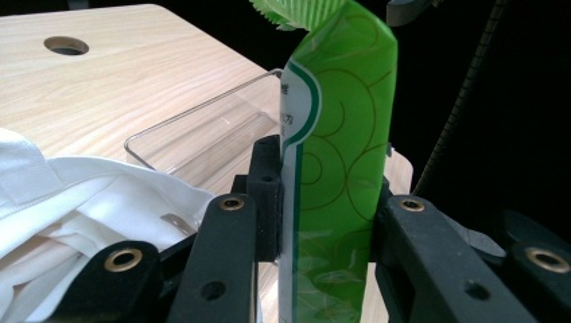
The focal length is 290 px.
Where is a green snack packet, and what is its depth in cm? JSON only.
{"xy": [340, 70], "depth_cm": 6.8}
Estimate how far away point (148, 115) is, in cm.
36.3
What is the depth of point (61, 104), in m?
0.323
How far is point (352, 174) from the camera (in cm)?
7.6
